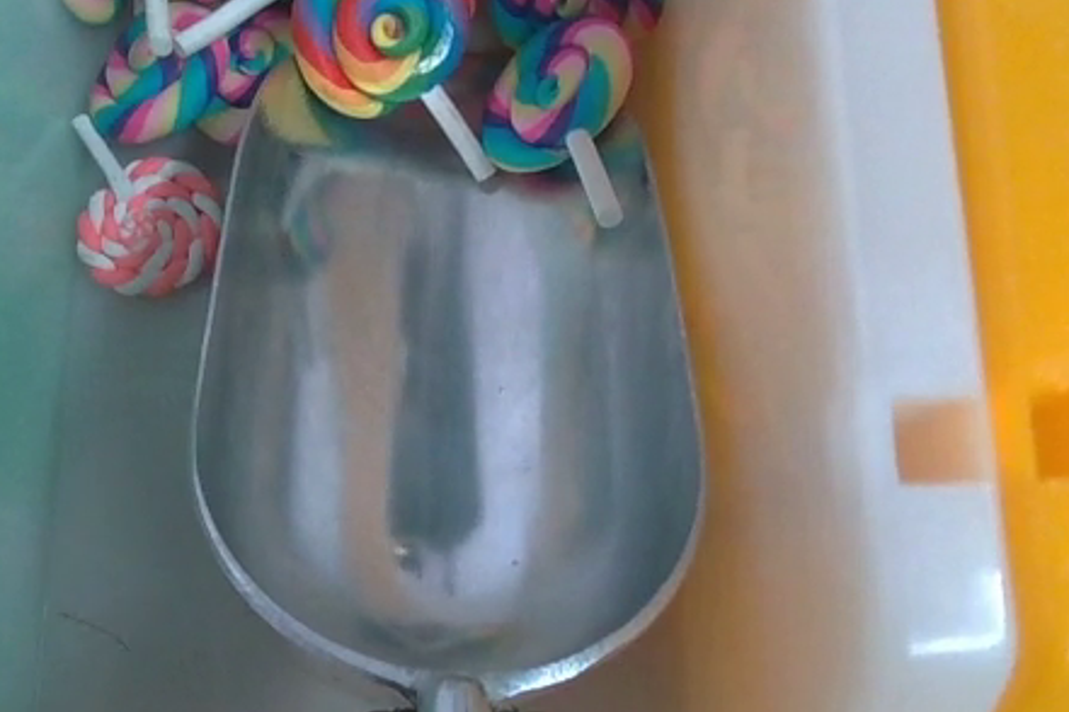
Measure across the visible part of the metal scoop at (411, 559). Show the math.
Real size ≈ 5.4 cm
Opposite edges: (221, 559), (687, 559)
Apparent size = 687 − 221 = 466 px
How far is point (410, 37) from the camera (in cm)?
14.0
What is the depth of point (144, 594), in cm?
15.6
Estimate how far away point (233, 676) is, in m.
0.151
